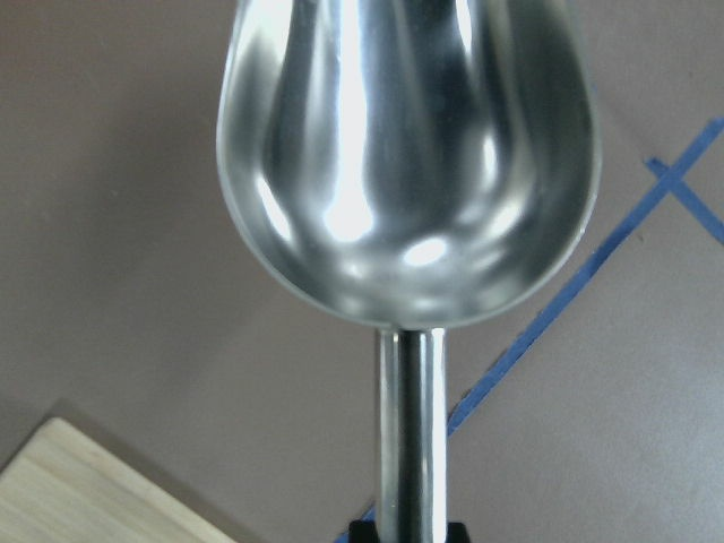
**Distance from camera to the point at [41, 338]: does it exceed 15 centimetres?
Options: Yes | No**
Yes

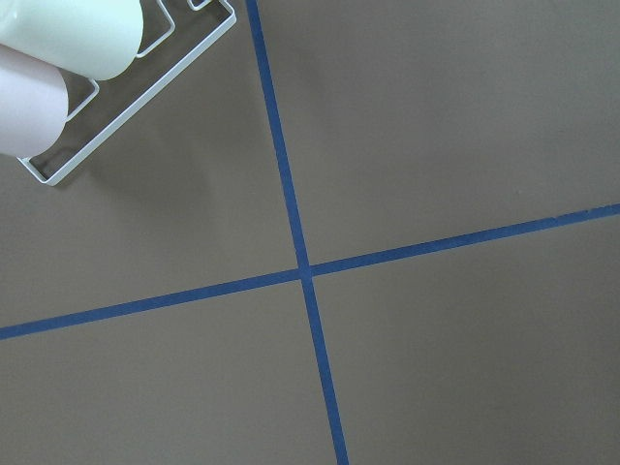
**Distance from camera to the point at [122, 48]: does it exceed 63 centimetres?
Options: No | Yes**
No

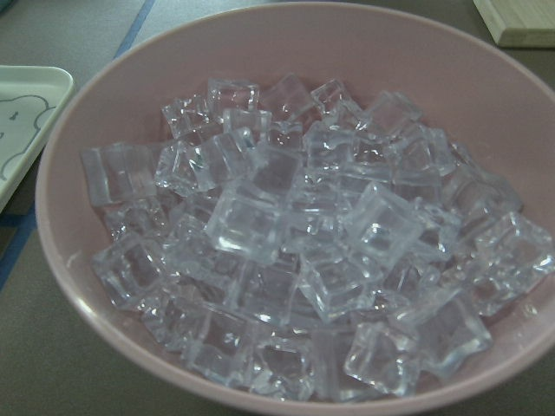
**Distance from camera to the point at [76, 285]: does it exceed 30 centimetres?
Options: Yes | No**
No

